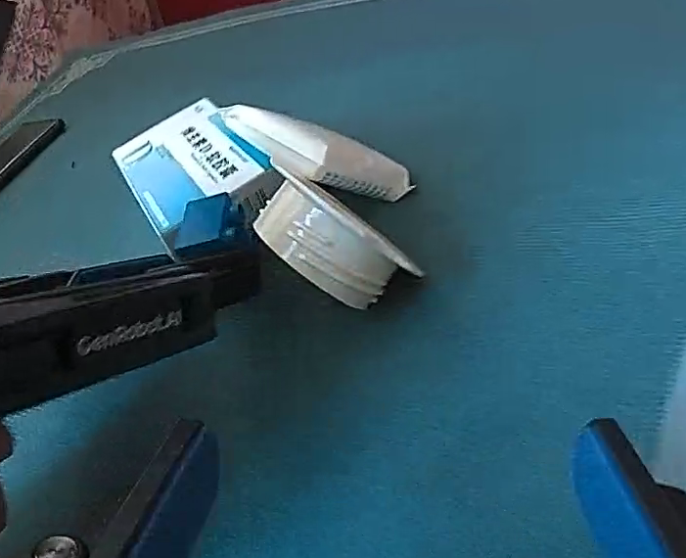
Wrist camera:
**In this picture, how far from the camera is the point at <447, 55>? Roughly is fine.**
36 centimetres

**The point at <206, 260>: more than 40 centimetres from the lens or not?**
no

**How far into the scene is the point at <328, 217>, counting from the camera? Roughly is fine.**
19 centimetres

**Which is closest to the camera between the point at <487, 37> and the point at <302, 300>?**
the point at <302, 300>

**What's the 3D distance the point at <206, 260> to the point at <328, 217>? Roughly is fine.**
5 centimetres

